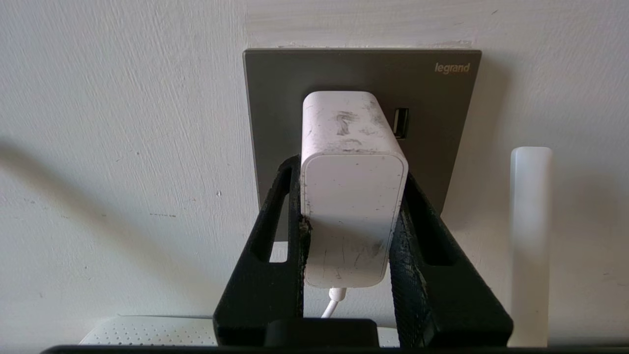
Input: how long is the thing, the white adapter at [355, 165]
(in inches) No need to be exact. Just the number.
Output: 3
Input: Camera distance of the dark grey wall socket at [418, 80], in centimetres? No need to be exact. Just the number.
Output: 12
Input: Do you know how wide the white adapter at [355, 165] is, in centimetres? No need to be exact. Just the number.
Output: 3
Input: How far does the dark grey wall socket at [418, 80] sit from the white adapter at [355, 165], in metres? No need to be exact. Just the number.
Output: 0.05
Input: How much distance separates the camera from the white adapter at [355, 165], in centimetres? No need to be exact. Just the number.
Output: 9
